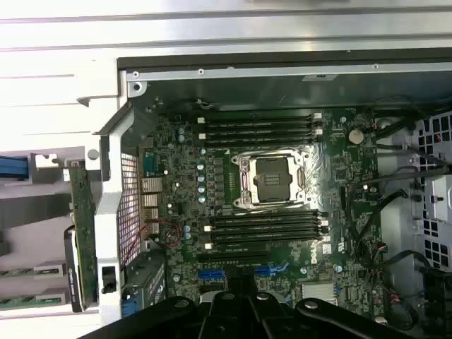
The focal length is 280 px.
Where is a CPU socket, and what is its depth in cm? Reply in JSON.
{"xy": [272, 174], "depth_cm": 35.9}
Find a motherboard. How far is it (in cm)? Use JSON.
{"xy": [244, 187], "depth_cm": 35.5}
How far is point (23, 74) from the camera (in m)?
0.377
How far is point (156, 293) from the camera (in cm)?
30.1
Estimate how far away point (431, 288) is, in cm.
32.4
